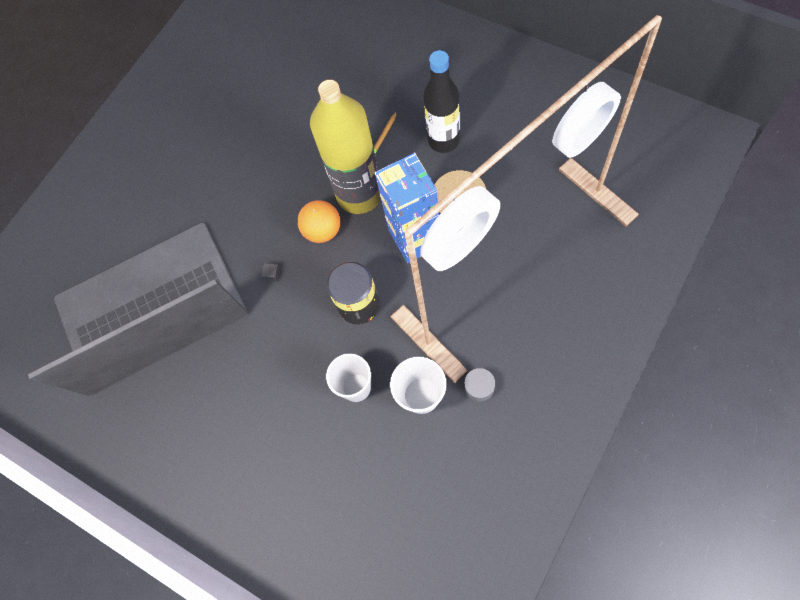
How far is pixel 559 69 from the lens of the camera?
4.521 feet

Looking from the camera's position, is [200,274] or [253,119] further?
[253,119]

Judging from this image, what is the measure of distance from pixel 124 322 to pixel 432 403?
56.3 centimetres

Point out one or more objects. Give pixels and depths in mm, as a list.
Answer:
- box (406, 200): 1076 mm

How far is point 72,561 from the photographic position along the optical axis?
1841 millimetres

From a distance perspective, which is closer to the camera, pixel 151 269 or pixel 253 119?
pixel 151 269

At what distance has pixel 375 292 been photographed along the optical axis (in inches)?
46.66

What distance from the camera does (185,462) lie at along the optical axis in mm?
1180

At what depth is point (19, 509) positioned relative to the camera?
1.900 metres

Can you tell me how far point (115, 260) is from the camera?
52.04 inches

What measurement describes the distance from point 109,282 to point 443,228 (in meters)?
0.744

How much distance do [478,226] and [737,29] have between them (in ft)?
1.997

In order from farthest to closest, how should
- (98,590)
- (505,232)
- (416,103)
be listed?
(98,590) > (416,103) > (505,232)

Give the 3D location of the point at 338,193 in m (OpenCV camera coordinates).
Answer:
(-0.108, -0.187, 1.257)

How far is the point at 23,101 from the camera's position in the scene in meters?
2.367

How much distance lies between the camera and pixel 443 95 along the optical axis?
1188 mm

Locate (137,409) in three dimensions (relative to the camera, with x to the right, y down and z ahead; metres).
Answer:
(-0.448, 0.187, 1.219)

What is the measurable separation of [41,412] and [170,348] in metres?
0.254
